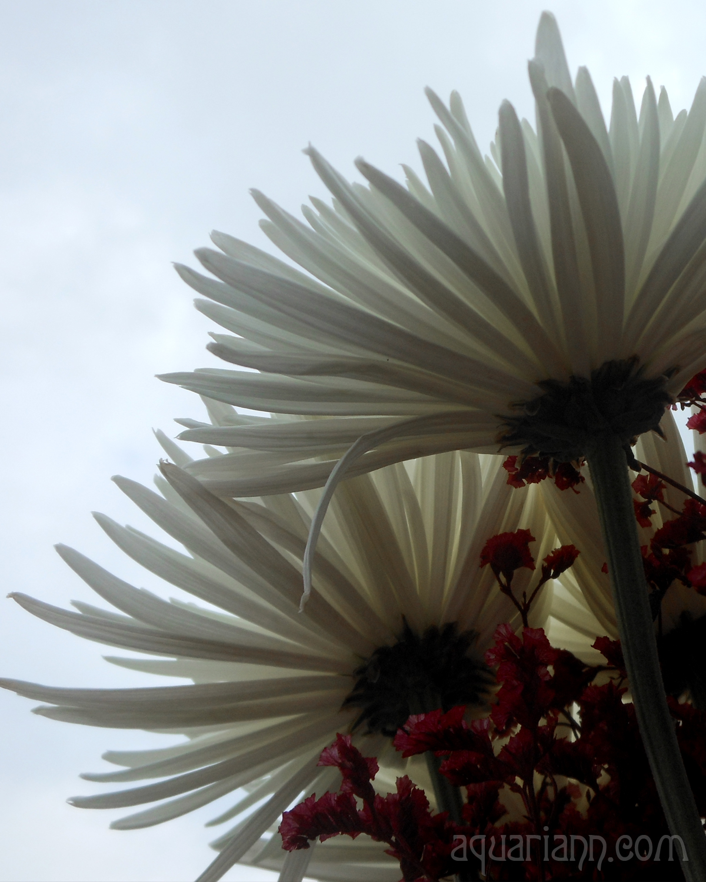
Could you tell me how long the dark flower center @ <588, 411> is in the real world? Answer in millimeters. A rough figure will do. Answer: Approx. 22 millimeters.
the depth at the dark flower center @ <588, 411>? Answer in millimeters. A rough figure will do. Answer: Approx. 166 millimeters.
